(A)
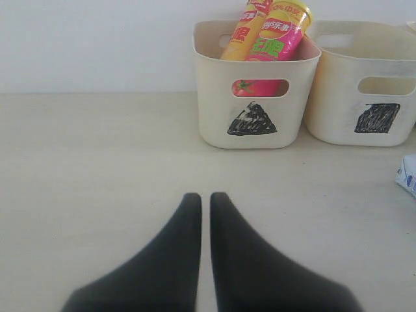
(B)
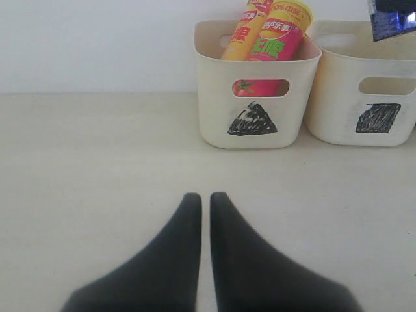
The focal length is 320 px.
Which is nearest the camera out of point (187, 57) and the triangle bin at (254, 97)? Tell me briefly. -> the triangle bin at (254, 97)
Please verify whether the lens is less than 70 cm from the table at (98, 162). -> yes
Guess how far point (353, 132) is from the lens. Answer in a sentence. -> I'd estimate 48.8 cm.
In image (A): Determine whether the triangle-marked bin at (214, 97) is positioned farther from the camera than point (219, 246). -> yes
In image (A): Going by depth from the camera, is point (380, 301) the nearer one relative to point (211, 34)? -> yes
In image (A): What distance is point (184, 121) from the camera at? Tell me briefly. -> Close to 57.5 cm.
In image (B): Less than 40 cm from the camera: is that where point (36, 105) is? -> no
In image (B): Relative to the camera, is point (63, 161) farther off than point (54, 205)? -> yes
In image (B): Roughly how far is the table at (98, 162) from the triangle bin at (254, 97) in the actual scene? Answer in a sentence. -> The distance is about 24.0 cm.
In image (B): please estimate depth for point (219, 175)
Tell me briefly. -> Roughly 44.4 cm from the viewpoint.
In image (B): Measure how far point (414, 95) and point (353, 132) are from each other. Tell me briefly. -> About 9.0 cm, straight-line.
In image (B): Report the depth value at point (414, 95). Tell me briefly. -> Approximately 44.6 cm.
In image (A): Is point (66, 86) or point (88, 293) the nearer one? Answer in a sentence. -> Point (88, 293) is nearer the lens.
